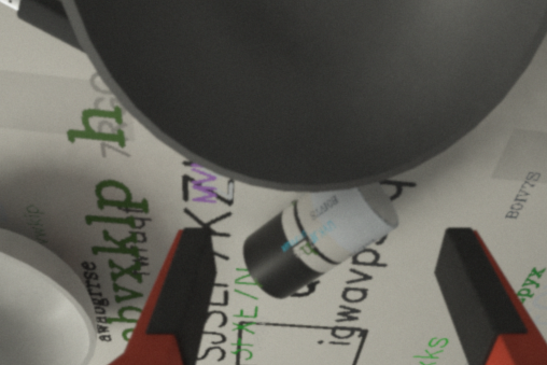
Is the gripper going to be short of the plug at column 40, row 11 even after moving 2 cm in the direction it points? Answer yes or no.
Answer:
yes
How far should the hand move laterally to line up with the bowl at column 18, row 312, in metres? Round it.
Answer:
left: 0.16 m
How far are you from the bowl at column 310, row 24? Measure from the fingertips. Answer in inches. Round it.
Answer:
3 in
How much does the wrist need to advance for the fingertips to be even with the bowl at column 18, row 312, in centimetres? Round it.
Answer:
4 cm
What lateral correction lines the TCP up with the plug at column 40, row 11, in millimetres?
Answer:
left: 94 mm
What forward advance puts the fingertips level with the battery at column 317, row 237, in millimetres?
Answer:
12 mm
